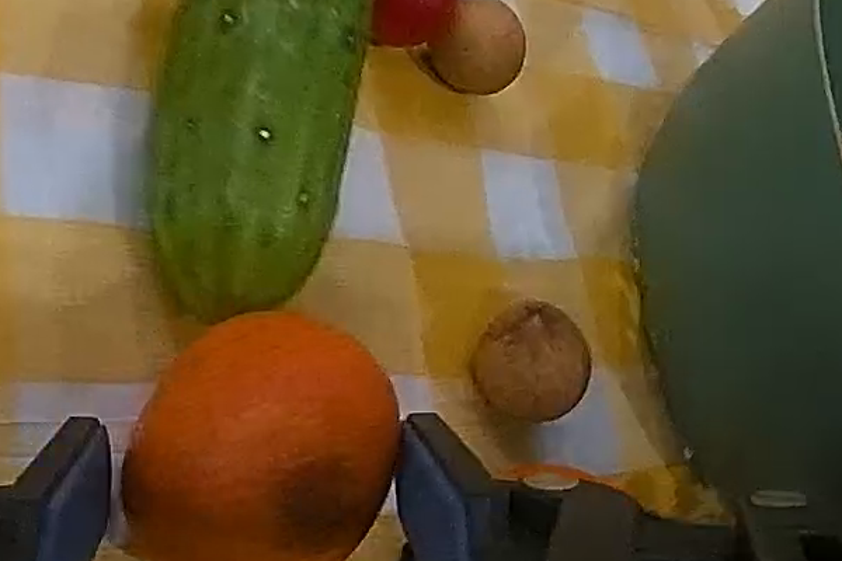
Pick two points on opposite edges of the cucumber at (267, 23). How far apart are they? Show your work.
Actual size ≈ 3.5 cm
Edges: (178, 6), (367, 43)
Size in the image = √((367 - 178)² + (43 - 6)²) = 193 px
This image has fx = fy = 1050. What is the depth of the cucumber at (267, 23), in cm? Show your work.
Distance = focal length · actual size / size in the image = 1050 · 3.5 / 193 = 19.0 cm
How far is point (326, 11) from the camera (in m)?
0.188
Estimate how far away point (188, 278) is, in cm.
17.4
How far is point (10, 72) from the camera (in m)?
0.185
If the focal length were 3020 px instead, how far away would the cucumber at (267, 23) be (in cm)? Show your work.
Distance = focal length · actual size / size in the image = 3020 · 3.5 / 193 = 54.8 cm
